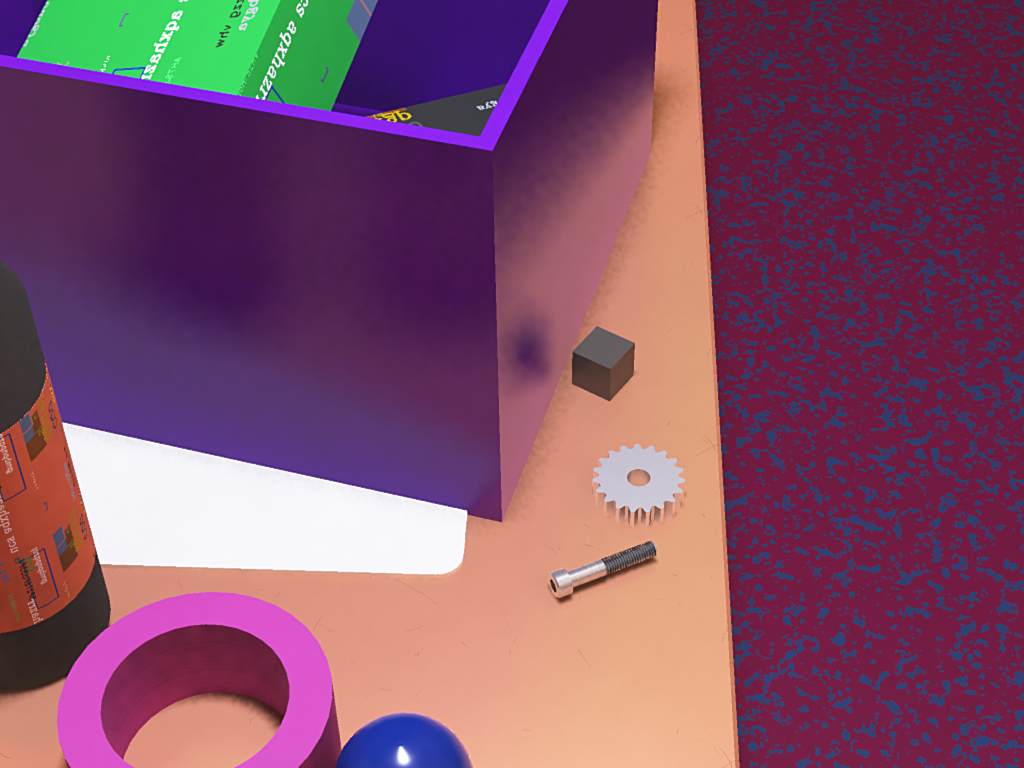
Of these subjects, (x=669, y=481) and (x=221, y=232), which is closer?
(x=221, y=232)

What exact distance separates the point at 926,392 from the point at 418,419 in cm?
125.9

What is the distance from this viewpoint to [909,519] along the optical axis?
1845 millimetres

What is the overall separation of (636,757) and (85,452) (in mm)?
318

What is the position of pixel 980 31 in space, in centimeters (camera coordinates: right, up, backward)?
(64.7, 48.7, -247.8)

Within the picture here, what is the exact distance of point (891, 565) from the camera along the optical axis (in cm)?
180.2

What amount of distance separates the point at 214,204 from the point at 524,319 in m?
0.149

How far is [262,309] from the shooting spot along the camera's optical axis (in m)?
0.801

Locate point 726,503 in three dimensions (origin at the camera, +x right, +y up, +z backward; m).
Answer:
(0.223, -0.124, -1.864)

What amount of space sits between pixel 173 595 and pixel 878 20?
6.238 ft

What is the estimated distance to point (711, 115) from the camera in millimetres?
2347

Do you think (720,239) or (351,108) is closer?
(351,108)

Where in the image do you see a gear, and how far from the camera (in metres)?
(638, 498), 0.850 metres

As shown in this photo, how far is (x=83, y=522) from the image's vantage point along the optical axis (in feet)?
2.512

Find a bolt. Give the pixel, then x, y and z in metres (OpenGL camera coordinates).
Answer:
[598,568], at (0.040, -0.084, -0.821)

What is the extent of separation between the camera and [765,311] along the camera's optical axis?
81.67 inches

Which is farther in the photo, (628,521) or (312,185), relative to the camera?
(628,521)

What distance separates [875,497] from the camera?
186.7cm

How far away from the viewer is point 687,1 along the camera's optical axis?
46.20 inches
